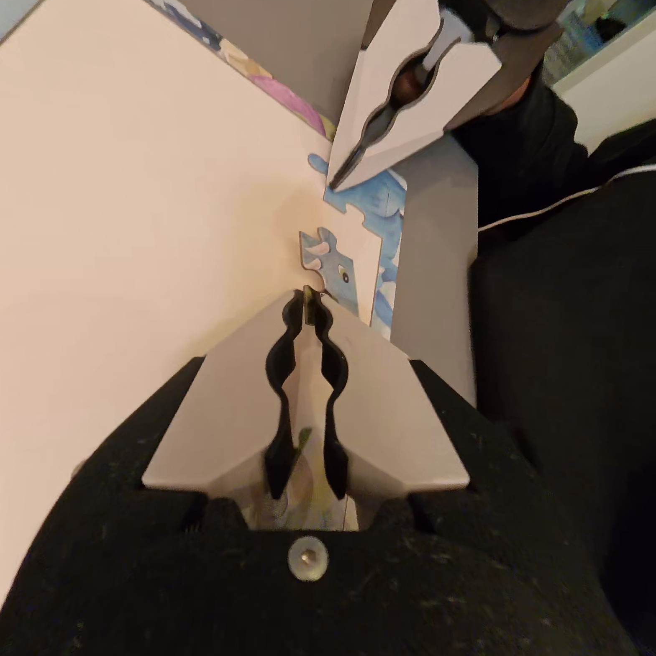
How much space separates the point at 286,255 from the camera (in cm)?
17.1

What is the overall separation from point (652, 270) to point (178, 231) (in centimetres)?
27.4

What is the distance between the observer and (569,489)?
0.658 ft

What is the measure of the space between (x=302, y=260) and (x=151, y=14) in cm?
13.7

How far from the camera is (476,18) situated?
0.579 feet

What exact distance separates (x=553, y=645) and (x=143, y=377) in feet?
0.41

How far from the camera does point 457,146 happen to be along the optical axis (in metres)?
0.31

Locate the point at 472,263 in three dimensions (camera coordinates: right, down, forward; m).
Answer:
(0.113, -0.051, 0.269)

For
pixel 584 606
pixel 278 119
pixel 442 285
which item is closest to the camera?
pixel 584 606

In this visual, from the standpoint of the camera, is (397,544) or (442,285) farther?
(442,285)

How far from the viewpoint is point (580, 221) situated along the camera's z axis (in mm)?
249

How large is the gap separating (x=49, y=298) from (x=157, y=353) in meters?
0.04

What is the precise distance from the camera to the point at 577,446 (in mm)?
203

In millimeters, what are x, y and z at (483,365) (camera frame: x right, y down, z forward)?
(105, 26, 234)

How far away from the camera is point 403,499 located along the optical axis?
0.206 ft

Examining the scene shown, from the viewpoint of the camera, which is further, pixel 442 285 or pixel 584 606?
pixel 442 285

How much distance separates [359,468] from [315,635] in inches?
1.15

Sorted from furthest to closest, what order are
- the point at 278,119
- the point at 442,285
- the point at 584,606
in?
the point at 442,285 → the point at 278,119 → the point at 584,606

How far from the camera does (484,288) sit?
9.91 inches

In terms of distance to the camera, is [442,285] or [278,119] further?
[442,285]

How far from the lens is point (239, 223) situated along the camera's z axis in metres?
0.16

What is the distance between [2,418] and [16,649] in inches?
3.12

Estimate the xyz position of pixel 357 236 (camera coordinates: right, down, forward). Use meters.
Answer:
(0.017, -0.056, 0.204)
